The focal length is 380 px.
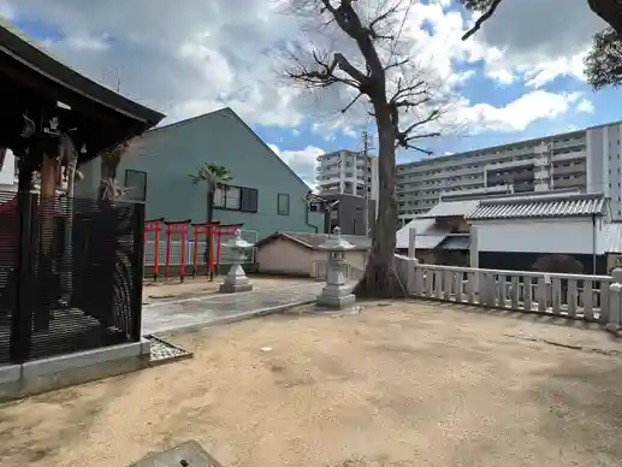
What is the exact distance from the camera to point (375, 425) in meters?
2.68

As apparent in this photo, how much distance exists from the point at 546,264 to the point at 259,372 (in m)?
11.1

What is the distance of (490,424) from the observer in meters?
2.65

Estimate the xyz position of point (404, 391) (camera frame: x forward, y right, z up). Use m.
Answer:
(3.28, 0.83, -1.38)

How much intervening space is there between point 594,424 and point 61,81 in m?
5.06

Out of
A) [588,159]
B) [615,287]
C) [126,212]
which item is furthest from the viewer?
[588,159]

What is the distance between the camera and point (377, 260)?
8.91m

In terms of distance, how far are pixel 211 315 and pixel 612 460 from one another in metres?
5.64

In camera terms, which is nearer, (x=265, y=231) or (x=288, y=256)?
(x=288, y=256)

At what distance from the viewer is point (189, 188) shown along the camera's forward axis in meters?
17.2

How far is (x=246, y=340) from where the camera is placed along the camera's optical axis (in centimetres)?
517

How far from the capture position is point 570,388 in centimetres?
326

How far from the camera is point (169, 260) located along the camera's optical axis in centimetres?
1327

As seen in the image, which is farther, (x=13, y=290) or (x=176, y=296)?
(x=176, y=296)

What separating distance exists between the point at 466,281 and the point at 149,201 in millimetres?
12869

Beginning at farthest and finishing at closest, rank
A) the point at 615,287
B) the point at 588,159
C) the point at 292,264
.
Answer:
the point at 588,159, the point at 292,264, the point at 615,287

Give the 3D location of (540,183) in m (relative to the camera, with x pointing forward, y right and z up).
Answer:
(47.59, 29.96, 6.51)

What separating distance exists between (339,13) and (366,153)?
52.4 ft

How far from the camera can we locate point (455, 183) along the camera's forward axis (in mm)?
56566

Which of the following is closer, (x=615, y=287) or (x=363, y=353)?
(x=363, y=353)

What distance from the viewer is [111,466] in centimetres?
226

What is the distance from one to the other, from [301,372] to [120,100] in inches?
126

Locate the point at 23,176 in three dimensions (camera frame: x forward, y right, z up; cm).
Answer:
(526, -371, 74)
